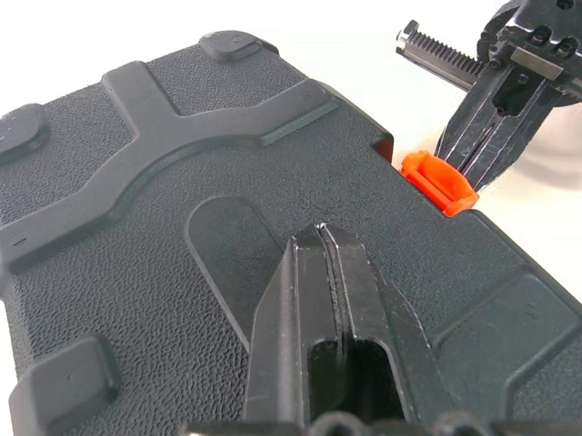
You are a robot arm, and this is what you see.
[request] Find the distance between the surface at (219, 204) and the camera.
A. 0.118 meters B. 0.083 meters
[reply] A. 0.118 meters
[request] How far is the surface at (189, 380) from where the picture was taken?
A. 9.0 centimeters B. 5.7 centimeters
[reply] A. 9.0 centimeters
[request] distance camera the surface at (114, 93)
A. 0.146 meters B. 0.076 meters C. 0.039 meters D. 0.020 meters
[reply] A. 0.146 meters
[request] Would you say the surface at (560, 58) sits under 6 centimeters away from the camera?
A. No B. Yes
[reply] A. No
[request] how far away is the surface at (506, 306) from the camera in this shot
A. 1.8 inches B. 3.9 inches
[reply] B. 3.9 inches
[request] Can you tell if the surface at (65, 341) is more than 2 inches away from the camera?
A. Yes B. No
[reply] A. Yes
